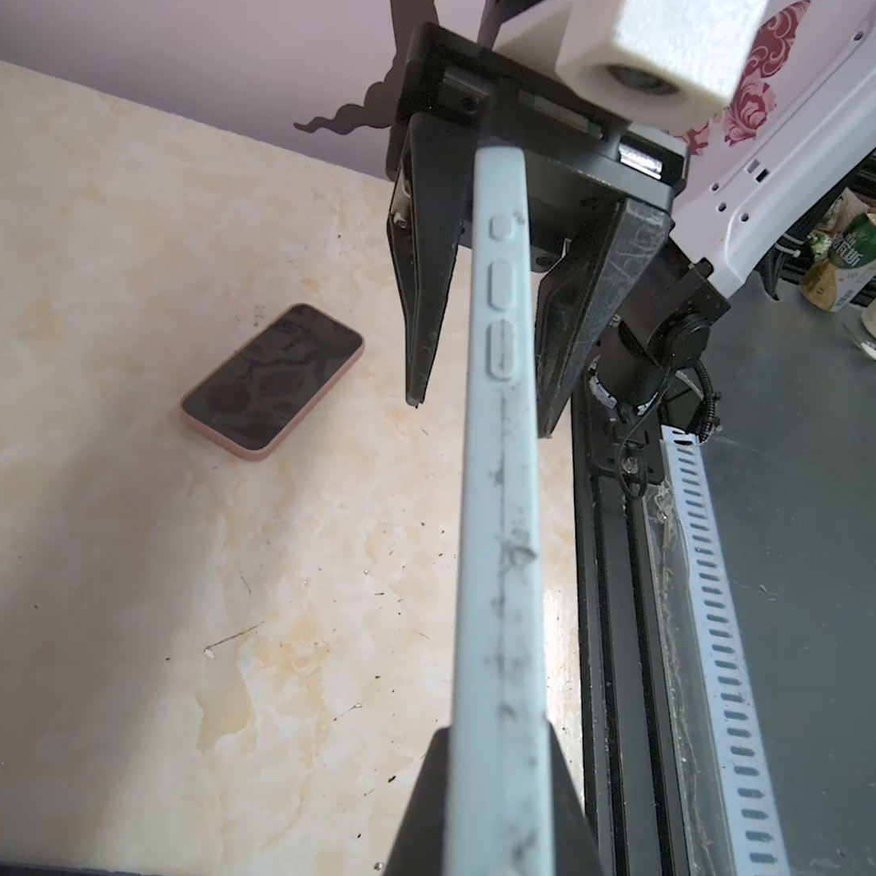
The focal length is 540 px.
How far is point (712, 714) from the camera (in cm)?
37.0
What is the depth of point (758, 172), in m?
0.373
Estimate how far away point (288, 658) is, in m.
0.322
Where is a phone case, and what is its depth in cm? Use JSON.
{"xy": [499, 493], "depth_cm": 7.1}
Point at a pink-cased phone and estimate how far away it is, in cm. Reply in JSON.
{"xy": [274, 381], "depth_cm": 42.3}
